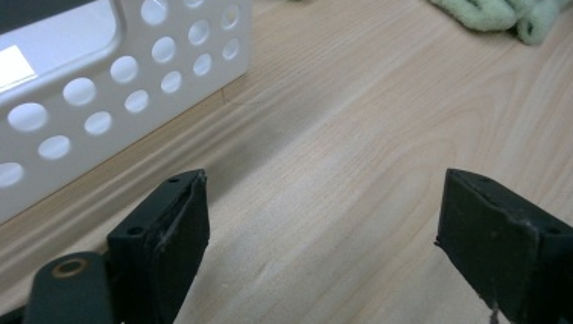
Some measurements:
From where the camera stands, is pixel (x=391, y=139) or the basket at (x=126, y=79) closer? basket at (x=126, y=79)
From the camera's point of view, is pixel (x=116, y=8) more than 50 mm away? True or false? true
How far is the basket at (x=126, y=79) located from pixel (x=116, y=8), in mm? 26
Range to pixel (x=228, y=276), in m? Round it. 0.11
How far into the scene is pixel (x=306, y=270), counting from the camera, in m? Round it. 0.12
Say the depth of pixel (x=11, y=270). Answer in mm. 106
